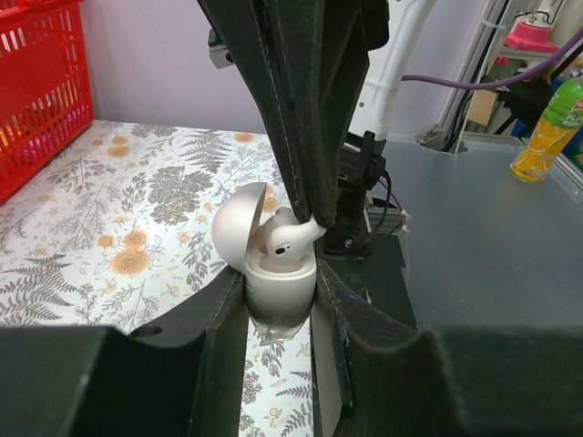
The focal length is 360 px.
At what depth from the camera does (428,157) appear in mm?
742

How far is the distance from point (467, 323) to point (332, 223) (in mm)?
405

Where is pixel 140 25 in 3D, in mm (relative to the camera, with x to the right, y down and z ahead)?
(-266, -364, 654)

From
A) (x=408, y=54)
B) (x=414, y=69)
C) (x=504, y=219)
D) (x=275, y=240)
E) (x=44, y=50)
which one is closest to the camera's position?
(x=275, y=240)

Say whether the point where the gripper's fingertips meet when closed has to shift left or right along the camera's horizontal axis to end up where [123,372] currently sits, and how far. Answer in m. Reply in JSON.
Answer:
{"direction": "left", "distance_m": 0.017}

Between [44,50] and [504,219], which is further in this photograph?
[504,219]

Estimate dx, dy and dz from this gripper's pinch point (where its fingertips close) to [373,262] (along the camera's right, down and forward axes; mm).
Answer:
(126, 39, 353)

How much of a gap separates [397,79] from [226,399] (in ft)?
1.43

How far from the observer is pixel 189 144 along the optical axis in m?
0.69

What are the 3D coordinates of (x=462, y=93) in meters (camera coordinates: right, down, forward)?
(0.356, -0.257, 0.708)

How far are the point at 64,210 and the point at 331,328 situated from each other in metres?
0.56

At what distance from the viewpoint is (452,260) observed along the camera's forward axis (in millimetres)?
522

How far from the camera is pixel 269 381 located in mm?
365

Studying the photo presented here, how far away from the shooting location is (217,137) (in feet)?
2.36

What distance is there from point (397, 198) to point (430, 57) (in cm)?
29.6

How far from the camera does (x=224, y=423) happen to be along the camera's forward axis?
8.7 centimetres

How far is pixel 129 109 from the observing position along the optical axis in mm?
764

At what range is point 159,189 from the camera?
582 mm

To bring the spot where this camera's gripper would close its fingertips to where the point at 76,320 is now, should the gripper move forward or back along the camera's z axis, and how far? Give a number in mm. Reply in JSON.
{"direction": "forward", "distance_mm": 248}

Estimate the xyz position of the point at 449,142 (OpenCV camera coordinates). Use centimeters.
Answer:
(35.6, -17.1, 76.5)

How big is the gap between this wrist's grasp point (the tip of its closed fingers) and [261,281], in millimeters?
40

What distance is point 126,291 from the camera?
431 mm

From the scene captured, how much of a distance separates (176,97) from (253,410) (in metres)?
0.63

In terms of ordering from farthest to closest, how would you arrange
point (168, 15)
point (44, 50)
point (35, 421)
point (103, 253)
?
point (168, 15), point (44, 50), point (103, 253), point (35, 421)

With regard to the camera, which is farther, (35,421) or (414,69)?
(414,69)

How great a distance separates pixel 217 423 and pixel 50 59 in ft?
2.15

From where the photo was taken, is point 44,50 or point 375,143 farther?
point 44,50
